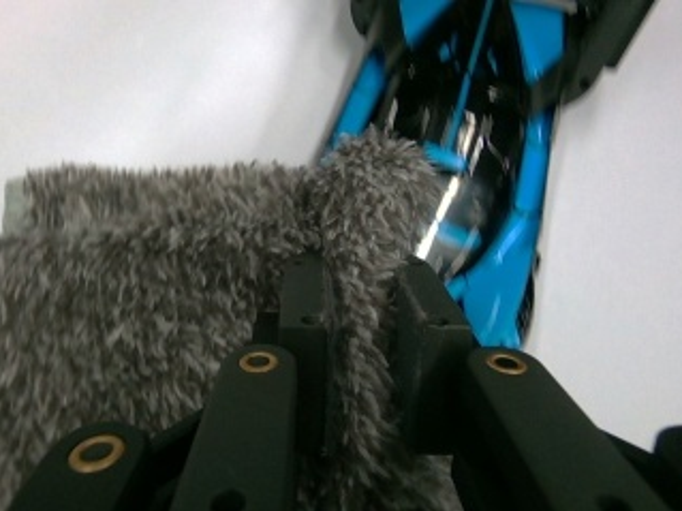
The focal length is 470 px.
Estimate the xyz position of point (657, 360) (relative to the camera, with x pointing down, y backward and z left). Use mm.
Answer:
(31, -144, -95)

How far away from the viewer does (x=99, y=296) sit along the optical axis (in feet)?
0.348

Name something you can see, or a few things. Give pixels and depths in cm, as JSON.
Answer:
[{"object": "shaggy cloth", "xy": [127, 321], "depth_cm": 10.3}]

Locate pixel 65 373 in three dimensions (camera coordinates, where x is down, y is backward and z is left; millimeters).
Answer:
(26, -98, 61)

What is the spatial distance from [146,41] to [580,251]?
0.562ft

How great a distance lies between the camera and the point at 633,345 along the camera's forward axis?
145 mm

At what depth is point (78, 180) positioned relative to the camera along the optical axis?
0.143 m

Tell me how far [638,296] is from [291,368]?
0.429 feet

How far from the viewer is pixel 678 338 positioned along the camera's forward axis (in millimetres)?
148

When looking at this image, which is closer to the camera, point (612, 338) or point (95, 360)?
point (95, 360)

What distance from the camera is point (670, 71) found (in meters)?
0.190

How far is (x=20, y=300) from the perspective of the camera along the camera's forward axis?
0.351 ft

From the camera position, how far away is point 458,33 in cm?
14.8

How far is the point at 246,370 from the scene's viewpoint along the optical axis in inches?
2.67

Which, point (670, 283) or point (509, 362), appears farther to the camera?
point (670, 283)

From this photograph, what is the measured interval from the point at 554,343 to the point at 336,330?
85 mm

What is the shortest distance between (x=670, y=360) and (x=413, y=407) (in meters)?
0.110

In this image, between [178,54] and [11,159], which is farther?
[178,54]
